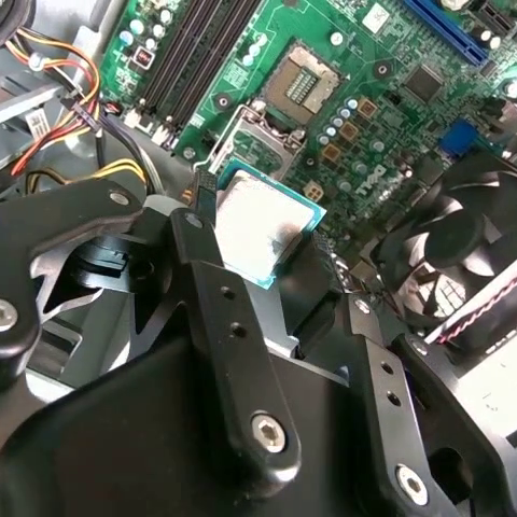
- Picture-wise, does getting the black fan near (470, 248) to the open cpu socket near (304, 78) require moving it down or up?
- Up.
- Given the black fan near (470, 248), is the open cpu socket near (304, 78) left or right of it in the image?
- Left.
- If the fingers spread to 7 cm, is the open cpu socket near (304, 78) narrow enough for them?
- Yes.
